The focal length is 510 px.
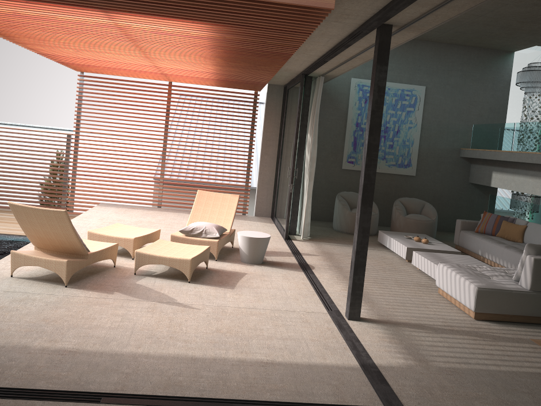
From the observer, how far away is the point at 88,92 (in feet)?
35.5

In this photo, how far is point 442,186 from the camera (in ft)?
38.7

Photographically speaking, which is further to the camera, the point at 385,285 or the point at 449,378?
the point at 385,285

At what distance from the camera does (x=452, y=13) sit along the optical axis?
4273mm

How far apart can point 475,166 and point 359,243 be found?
762 cm

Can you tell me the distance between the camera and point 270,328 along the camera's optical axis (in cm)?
481

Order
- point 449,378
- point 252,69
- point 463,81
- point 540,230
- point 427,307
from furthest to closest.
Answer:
1. point 463,81
2. point 540,230
3. point 252,69
4. point 427,307
5. point 449,378

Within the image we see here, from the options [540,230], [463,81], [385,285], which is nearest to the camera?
[385,285]

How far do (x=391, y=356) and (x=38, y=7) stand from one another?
15.1ft

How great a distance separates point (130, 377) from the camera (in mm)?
3622

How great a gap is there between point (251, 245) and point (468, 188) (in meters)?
6.91

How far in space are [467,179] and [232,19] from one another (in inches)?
351

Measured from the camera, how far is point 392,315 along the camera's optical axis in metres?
5.50

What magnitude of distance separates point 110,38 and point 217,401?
14.9ft

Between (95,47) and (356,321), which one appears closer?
(356,321)

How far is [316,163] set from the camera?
11.4m

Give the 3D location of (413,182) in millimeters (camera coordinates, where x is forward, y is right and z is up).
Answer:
(11726, 3291, 469)

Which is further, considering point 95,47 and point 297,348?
point 95,47

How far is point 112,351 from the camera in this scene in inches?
157

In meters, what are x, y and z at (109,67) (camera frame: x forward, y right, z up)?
(9.30, -3.00, 2.52)

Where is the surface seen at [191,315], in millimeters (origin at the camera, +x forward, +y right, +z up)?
(4935, -755, -1064)

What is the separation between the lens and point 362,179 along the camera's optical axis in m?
5.05

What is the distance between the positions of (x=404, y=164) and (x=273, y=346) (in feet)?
26.6
